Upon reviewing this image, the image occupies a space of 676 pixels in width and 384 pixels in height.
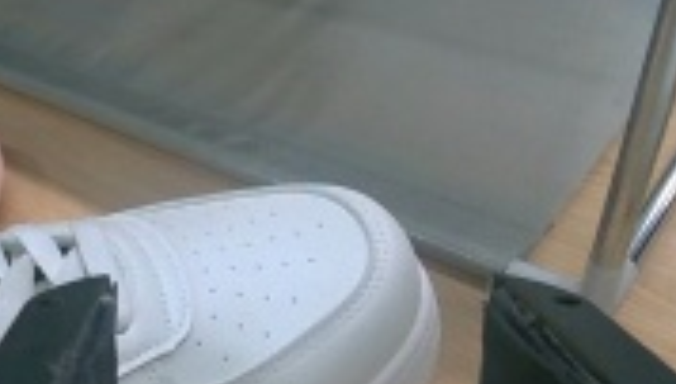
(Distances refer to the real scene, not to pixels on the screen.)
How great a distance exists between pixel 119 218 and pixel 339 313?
69 mm

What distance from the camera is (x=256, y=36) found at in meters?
0.43

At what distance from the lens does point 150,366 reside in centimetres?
19.0

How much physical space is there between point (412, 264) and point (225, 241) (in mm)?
52

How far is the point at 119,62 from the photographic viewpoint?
16.40 inches

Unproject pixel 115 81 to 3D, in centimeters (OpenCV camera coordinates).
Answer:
(-10.9, -5.4, 40.2)

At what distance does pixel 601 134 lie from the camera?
0.35 metres

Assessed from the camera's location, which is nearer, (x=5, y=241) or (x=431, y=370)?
(x=5, y=241)

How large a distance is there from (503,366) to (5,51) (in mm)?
400

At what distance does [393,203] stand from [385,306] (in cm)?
10.6

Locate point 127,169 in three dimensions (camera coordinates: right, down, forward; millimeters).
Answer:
(-92, -10, 353)

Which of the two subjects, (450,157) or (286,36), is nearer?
(450,157)

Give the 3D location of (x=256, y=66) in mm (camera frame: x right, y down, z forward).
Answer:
(-40, -60, 405)

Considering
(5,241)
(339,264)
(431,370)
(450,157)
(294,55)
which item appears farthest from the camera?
(294,55)

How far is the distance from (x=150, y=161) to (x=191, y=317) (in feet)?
0.55

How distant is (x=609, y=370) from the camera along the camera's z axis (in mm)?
81

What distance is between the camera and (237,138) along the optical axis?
36.1cm

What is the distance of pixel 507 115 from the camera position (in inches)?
14.41

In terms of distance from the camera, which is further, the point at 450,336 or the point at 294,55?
the point at 294,55

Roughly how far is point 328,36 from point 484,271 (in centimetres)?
17.6

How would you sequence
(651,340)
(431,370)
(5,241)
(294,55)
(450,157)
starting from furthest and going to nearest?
(294,55), (450,157), (651,340), (431,370), (5,241)

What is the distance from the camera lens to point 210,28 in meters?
0.44

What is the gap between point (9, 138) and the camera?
374mm
